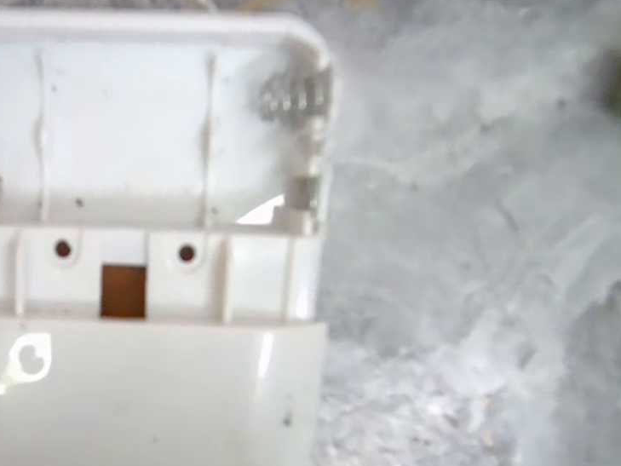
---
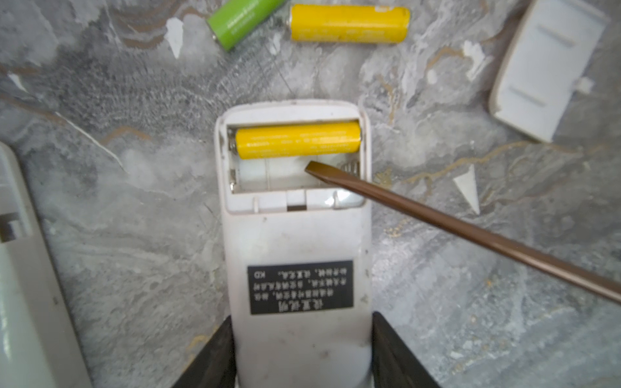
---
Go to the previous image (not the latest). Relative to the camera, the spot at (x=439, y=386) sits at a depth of 9.8 centimeters.
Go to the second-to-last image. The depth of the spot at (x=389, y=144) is 9.2 centimeters.
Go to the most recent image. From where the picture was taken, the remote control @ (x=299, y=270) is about 7.6 centimeters away.
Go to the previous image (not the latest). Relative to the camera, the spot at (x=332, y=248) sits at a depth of 9.1 centimeters.
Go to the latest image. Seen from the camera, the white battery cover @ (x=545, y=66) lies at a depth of 9.3 centimeters.
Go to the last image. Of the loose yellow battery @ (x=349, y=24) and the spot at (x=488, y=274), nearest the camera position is the loose yellow battery @ (x=349, y=24).
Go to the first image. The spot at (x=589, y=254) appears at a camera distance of 10.2 centimeters.
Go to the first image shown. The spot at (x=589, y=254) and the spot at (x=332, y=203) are 3.8 centimeters apart.
